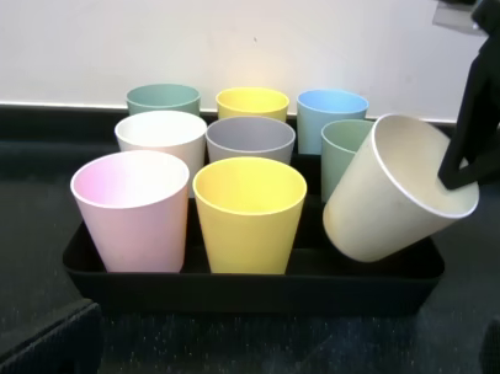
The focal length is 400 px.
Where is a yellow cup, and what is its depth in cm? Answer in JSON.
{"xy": [249, 188], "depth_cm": 29.3}
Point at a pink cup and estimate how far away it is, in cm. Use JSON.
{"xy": [128, 186], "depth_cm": 28.5}
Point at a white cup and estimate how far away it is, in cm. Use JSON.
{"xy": [392, 203], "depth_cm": 22.6}
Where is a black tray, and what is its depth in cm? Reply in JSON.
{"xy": [331, 284], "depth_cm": 25.8}
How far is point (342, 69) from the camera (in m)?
0.45
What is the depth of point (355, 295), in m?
0.27
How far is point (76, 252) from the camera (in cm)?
27.8
